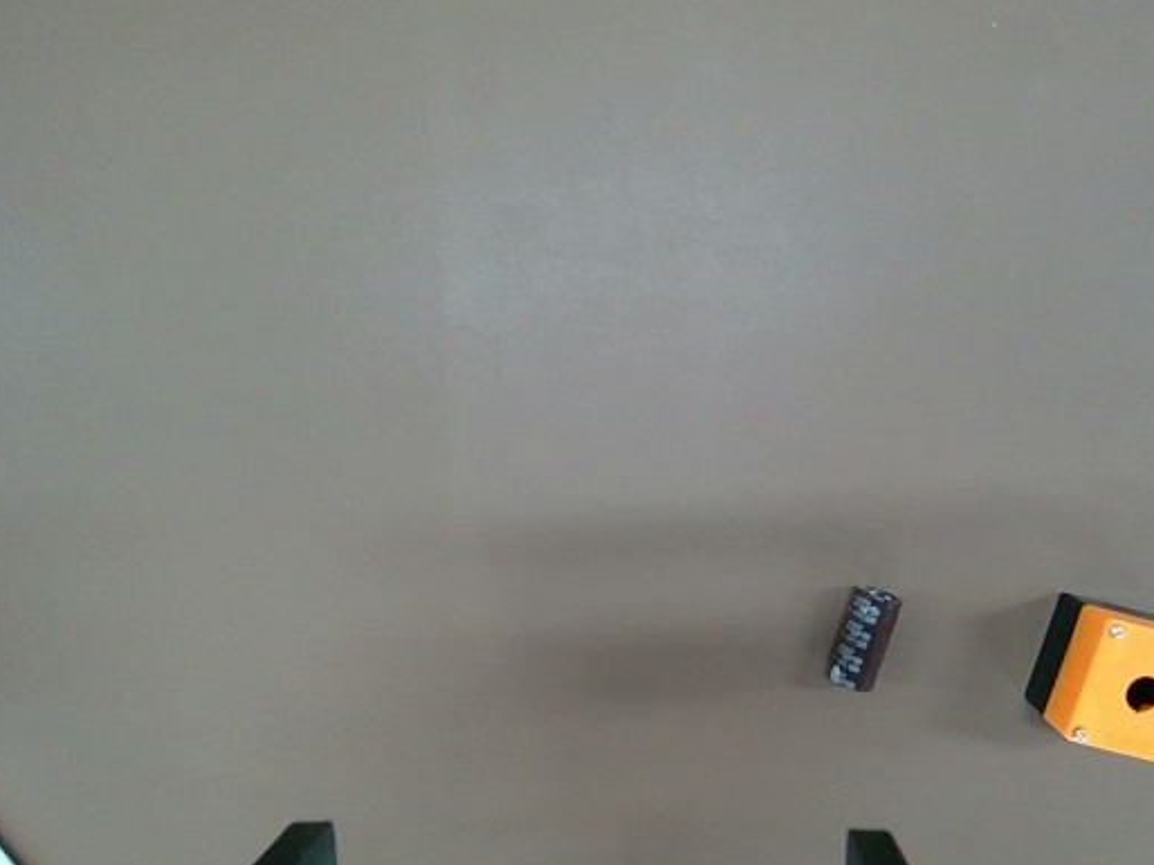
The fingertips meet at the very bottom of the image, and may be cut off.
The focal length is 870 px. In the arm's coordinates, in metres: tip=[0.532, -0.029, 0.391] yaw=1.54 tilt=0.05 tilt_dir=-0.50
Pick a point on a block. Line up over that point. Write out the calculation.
Block: at (1123, 677)
Where the gripper would land: (647, 527)
Offset right in the image ≈ 0.279 m
Offset up in the image ≈ -0.084 m
Image right, in the arm's axes = (cos(yaw), sin(yaw)) = (cos(1.54), sin(1.54)) = (0.031, 1.000)
Image up, in the arm's axes = (-sin(yaw), cos(yaw)) = (-1.000, 0.031)
Move = offset right * image right + offset up * image up = 0.279 * (0.031, 1.000) + (-0.084) * (-1.000, 0.031) = (0.093, 0.276) m
Goal = tip + move = (0.532, -0.029) + (0.093, 0.276) = (0.625, 0.247) m
Distance to move = sqrt(0.093^2 + 0.276^2) = 0.291 m
Already lined up (within 0.02 m)? 0.291 >= 0.02, so no
